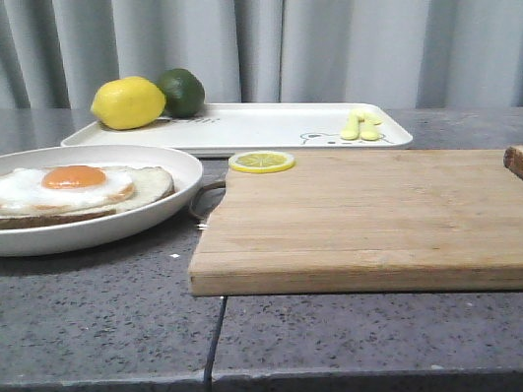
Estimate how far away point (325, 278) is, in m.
0.257
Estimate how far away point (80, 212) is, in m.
0.320
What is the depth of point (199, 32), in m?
0.746
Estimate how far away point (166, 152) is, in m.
0.424
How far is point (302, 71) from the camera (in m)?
0.779
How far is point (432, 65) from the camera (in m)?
0.819
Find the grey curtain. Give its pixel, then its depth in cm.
(54, 54), 85.2 cm
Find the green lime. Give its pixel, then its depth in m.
(183, 90), 0.656 m
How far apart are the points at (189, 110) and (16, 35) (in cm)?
32.4
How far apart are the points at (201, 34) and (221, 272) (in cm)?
60.5
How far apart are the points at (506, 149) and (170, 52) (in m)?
0.632
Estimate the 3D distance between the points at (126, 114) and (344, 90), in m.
0.393
